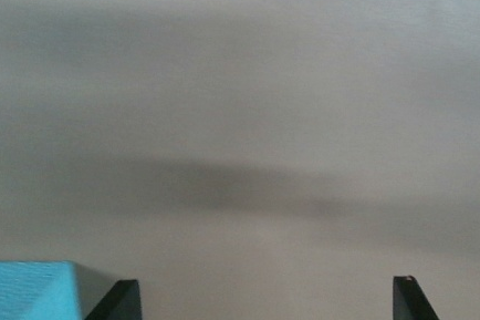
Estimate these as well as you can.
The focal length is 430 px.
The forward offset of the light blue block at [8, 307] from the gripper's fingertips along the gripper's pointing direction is 5.8 cm.
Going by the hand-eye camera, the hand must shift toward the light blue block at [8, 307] down.
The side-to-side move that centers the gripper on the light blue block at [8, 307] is 14.2 cm to the left.
